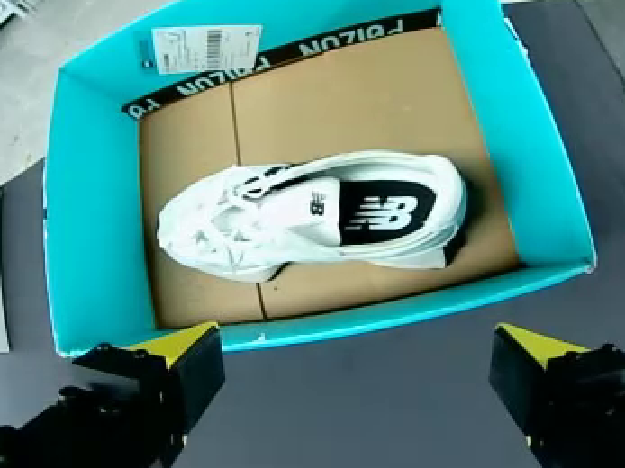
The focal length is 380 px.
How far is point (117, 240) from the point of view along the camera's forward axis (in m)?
0.38

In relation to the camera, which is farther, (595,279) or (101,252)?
(101,252)

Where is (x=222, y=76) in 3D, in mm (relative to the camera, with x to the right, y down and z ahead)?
(-106, -176, 396)

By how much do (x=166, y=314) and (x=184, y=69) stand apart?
10.62 inches

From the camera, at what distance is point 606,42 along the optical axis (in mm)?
305

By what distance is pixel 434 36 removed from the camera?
354mm

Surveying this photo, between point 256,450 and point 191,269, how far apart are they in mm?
213

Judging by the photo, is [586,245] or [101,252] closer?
[586,245]

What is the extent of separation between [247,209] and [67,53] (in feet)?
7.51

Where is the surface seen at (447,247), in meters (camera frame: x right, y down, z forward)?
(0.122, 0.014, 0.330)

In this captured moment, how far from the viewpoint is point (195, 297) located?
1.299 feet

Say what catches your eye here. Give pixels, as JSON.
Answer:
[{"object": "single shoebox", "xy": [296, 310]}]

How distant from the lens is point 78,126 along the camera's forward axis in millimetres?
334

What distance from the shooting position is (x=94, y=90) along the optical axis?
35.9 centimetres

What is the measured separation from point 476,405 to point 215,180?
32.7 cm

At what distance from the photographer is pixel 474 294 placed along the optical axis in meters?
0.21

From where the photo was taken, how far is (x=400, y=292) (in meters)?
0.34
